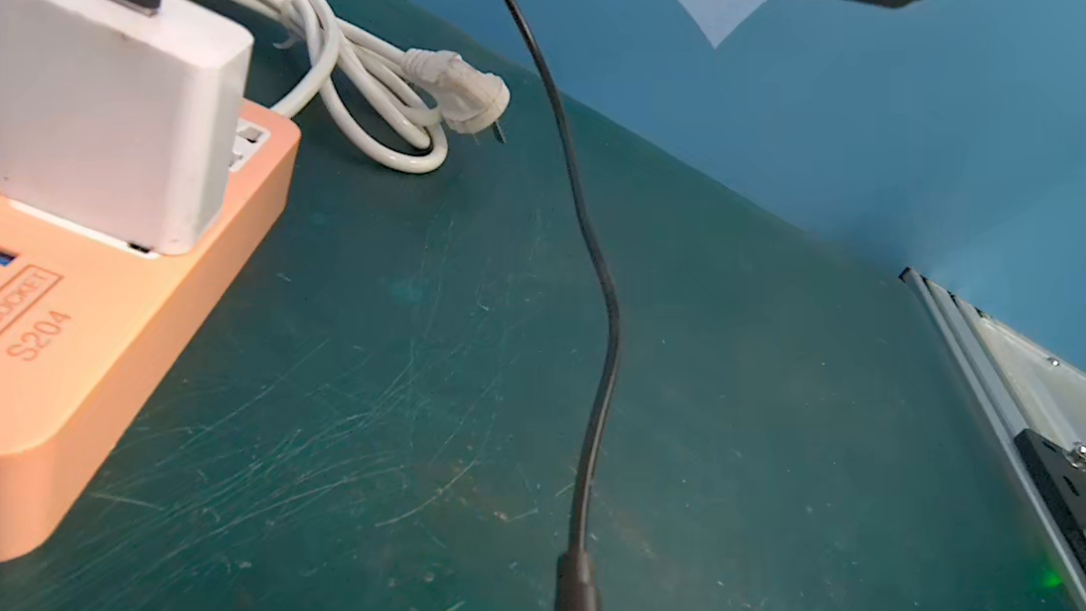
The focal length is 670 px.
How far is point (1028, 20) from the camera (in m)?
0.470
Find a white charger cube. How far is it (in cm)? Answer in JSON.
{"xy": [108, 89], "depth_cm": 14.1}
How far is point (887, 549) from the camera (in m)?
0.266
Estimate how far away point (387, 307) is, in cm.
23.0
